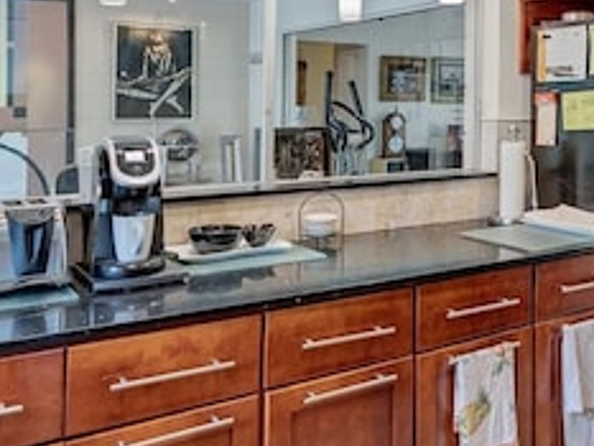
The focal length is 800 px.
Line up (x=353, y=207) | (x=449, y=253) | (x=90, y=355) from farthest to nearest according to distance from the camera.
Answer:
(x=353, y=207)
(x=449, y=253)
(x=90, y=355)

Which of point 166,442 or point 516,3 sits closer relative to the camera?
point 166,442

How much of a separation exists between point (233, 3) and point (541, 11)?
4.03 feet

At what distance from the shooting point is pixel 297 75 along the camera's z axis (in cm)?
296

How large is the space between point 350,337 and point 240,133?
990 mm

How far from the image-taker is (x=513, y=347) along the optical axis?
236 centimetres

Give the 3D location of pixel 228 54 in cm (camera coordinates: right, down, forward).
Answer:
(-23, -59, 287)

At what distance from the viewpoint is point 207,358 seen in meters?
1.96

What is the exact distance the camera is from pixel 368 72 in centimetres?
315

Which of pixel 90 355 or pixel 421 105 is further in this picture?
pixel 421 105

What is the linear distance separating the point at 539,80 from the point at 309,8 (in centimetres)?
94

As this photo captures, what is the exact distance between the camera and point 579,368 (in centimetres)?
250

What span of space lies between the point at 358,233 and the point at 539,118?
89cm

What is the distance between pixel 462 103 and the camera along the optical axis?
316 cm

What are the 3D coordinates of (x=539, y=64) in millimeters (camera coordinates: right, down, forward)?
(959, -624, 3037)

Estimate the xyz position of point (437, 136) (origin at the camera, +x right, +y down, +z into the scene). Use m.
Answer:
(0.56, -0.34, 3.18)

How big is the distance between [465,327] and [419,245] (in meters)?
0.37

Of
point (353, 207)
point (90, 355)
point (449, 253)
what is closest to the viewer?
point (90, 355)

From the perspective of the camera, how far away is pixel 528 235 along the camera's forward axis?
8.75 ft

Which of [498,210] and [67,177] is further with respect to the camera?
[498,210]

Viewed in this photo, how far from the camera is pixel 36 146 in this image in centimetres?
259

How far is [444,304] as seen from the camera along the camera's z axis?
224cm

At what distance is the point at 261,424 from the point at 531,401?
889 millimetres
